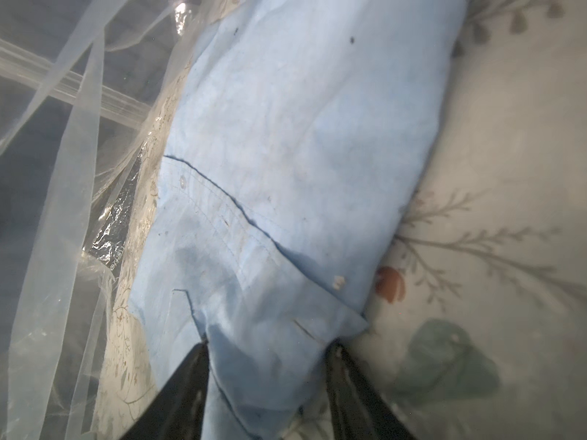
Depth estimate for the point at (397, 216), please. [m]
The camera is 0.09 metres from the point at (397, 216).
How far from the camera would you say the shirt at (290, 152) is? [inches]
Roughly 4 inches.
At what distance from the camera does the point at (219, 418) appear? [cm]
The camera is 9 centimetres from the point at (219, 418).
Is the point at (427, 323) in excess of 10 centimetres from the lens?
No
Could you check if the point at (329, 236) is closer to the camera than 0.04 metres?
No
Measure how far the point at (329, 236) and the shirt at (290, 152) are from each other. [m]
I'd say 0.04 metres.
